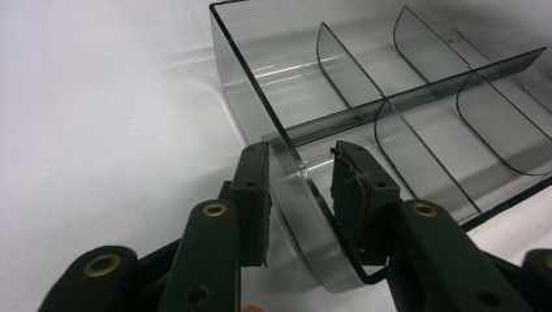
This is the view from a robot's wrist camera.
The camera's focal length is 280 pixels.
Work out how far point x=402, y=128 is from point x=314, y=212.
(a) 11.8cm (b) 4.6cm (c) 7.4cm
c
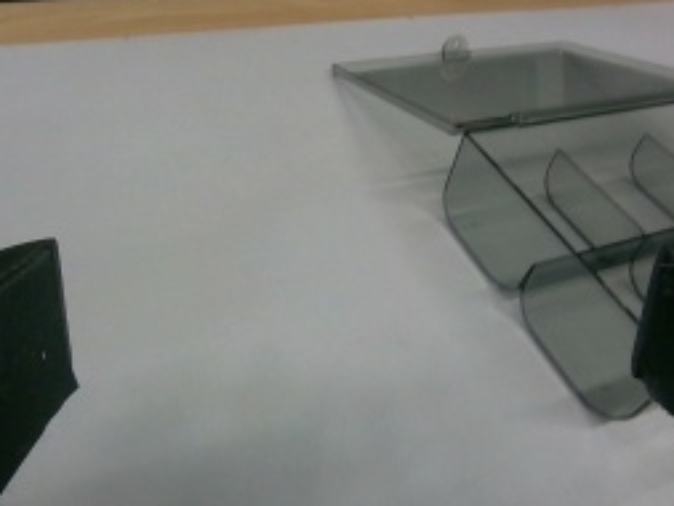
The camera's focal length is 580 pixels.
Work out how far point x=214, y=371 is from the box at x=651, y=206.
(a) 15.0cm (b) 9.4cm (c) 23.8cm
c
